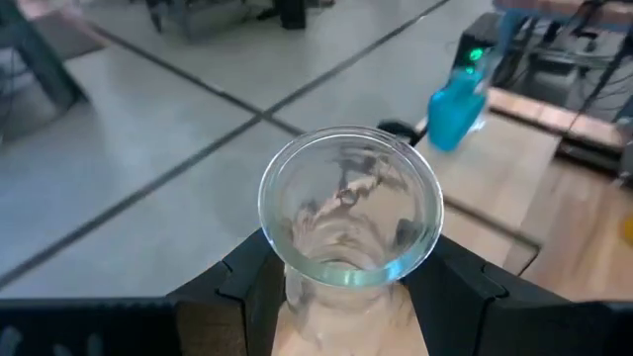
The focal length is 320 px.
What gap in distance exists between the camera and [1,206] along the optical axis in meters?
1.657

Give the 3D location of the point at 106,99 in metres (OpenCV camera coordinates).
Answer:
(-1.603, -0.616, 2.394)

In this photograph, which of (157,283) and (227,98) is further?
(227,98)

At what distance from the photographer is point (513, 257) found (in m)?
0.460

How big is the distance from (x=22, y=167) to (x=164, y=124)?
0.820 m

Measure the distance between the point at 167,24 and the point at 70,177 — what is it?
2.318m

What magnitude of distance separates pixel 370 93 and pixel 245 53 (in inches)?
50.16

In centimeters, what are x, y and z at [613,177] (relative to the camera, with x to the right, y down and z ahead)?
(52.5, -0.6, 56.3)

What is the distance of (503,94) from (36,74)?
302.0cm

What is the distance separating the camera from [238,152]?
6.358 ft

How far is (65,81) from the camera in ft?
7.665

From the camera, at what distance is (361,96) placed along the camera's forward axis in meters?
2.360

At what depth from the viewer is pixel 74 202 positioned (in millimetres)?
1674

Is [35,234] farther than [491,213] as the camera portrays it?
Yes

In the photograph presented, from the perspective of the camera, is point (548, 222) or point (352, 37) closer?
point (548, 222)

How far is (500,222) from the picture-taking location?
0.454 meters

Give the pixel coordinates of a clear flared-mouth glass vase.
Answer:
(348, 213)

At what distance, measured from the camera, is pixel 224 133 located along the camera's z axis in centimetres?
208.3
